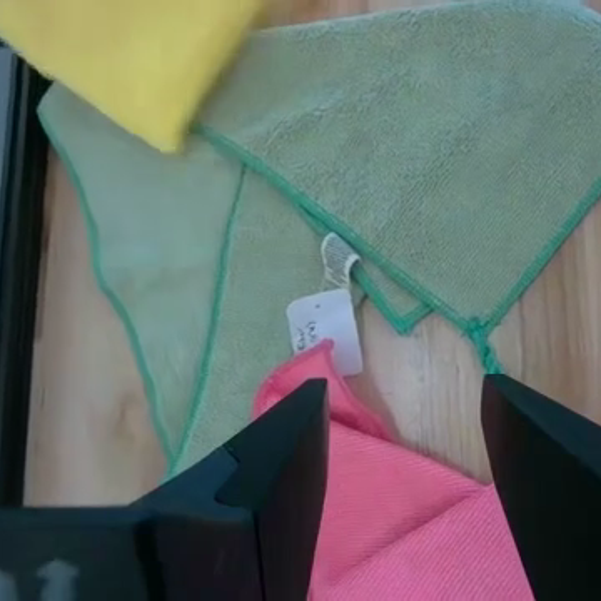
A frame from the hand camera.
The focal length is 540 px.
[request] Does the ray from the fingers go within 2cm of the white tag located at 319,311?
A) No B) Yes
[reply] A
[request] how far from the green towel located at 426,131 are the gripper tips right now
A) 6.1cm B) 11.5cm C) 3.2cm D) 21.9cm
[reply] D
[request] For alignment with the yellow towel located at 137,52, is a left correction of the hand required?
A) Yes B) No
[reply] A
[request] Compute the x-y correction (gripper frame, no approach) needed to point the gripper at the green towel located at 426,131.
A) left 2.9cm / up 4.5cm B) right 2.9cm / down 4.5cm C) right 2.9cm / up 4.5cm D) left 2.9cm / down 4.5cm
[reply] C
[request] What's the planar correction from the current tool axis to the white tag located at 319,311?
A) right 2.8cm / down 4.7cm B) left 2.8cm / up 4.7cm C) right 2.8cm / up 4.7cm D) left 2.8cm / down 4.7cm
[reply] D
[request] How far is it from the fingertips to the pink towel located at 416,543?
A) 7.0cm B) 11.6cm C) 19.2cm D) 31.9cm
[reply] C
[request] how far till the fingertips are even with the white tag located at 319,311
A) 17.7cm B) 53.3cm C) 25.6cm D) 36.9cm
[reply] A
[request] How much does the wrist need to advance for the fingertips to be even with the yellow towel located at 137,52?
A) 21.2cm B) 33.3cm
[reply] A
